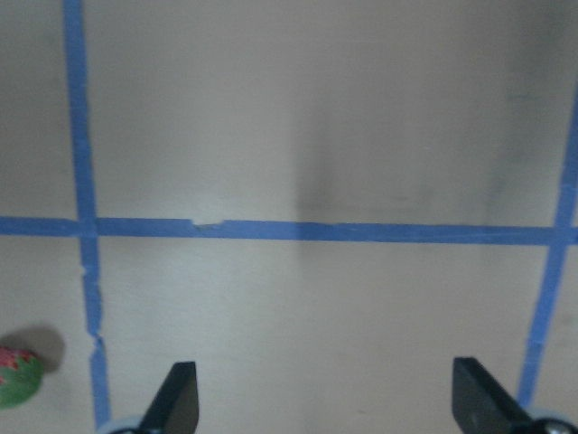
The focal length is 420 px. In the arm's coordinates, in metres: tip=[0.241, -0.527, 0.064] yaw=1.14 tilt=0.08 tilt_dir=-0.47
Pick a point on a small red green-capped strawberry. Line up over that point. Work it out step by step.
Small red green-capped strawberry: at (21, 366)
Going straight down, the gripper lands at: (314, 302)
Offset right in the picture ≈ -0.153 m
Offset up in the picture ≈ -0.025 m
Picture right, in the arm's axes = (cos(yaw), sin(yaw)) = (cos(1.14), sin(1.14)) = (0.418, 0.909)
Picture up, in the arm's axes = (-sin(yaw), cos(yaw)) = (-0.909, 0.418)
Move = offset right × picture right + offset up × picture up = -0.153 × (0.418, 0.909) + (-0.025) × (-0.909, 0.418) = (-0.041, -0.150) m
Goal = tip + move = (0.241, -0.527) + (-0.041, -0.150) = (0.200, -0.677) m
Distance to move = √((-0.041)² + (-0.150)²) = 0.156 m
Lined up to begin with (within 0.02 m)? 0.156 ≥ 0.02, so no
